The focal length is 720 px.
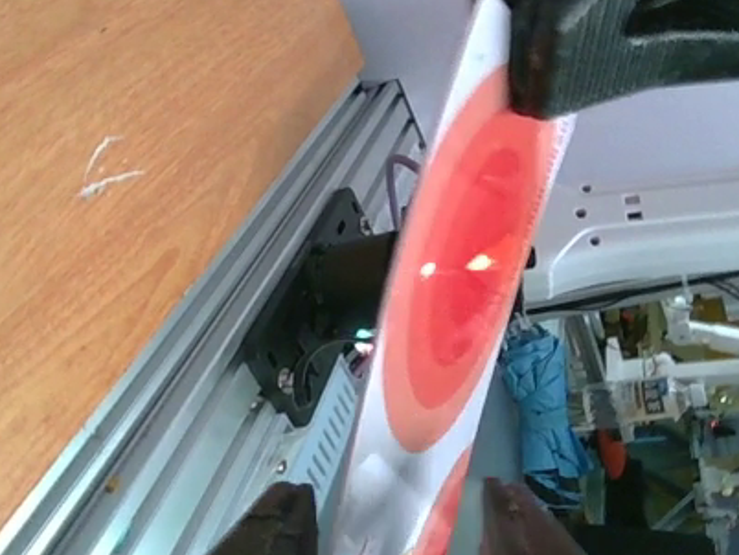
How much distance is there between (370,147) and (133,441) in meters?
0.377

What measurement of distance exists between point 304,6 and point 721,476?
3.243m

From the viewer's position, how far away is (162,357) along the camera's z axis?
1.192 ft

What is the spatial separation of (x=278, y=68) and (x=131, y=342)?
258mm

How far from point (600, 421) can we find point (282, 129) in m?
0.730

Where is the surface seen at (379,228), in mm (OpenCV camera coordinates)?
(9, -42, 626)

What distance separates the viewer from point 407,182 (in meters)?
0.707

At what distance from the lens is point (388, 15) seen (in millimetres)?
685

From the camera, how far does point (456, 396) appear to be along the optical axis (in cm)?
10.3

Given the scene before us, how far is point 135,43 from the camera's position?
0.384 metres

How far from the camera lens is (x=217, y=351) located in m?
0.398

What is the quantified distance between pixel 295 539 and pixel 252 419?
34.5cm

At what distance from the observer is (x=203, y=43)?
0.440 metres

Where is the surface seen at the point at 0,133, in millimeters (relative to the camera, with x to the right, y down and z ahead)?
(-152, -60, 299)

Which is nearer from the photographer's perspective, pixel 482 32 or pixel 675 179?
pixel 482 32

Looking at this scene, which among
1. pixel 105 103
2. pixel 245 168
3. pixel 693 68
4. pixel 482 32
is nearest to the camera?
pixel 482 32

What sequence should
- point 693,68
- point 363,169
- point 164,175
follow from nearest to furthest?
point 693,68, point 164,175, point 363,169

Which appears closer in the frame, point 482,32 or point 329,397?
point 482,32

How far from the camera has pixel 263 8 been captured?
51.8 centimetres

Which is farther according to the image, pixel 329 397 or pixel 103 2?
pixel 329 397

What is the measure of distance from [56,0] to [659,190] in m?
0.326

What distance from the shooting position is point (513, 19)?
0.080m

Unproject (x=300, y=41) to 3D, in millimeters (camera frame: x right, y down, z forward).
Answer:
(-53, -184, 560)
